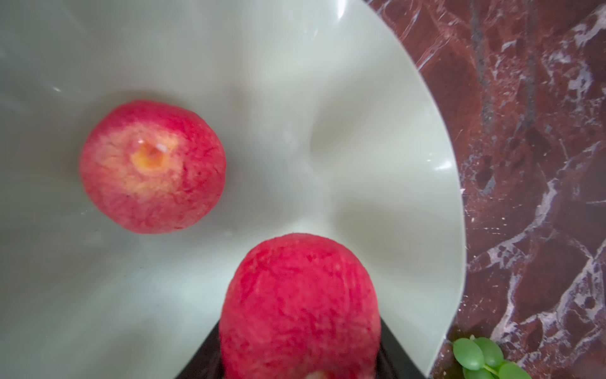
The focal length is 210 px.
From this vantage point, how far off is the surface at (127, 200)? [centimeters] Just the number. 8.1
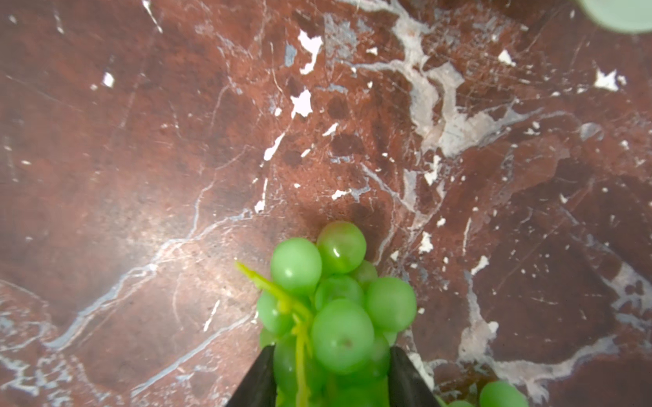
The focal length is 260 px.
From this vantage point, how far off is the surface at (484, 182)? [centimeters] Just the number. 12.3
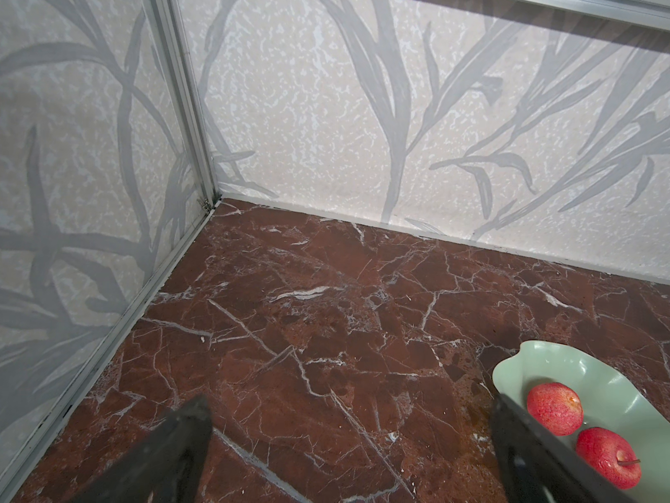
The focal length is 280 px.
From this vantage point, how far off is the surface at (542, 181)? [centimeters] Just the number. 51.3
